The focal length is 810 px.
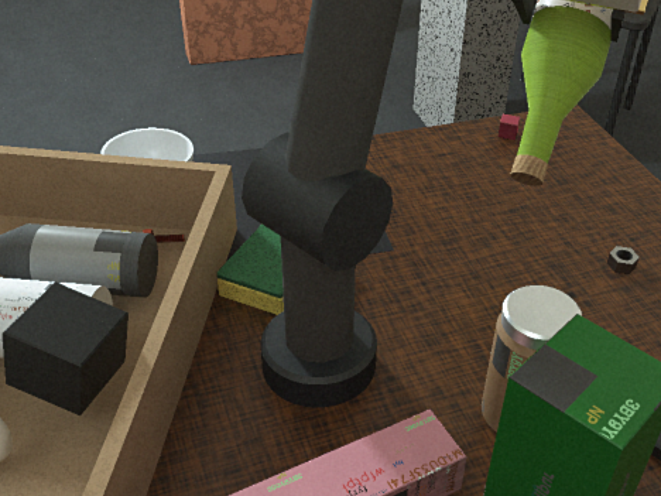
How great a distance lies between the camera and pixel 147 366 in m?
0.581

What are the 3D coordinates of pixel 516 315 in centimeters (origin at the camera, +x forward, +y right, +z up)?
(56.0, 13.1, -4.8)

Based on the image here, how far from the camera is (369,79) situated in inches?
20.09

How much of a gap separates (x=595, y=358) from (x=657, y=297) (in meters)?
0.374

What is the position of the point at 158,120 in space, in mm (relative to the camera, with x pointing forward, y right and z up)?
(2610, -521, 390)

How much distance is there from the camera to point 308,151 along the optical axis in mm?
532

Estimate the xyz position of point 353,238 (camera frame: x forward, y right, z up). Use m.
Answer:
(0.557, 0.016, 0.007)

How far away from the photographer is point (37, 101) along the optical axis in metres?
2.688

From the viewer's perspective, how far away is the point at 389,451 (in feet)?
1.850

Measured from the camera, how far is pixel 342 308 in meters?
0.611

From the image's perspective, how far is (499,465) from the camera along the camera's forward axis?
1.471 feet

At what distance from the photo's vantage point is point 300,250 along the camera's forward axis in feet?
1.875

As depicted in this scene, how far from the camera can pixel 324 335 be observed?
2.032 feet
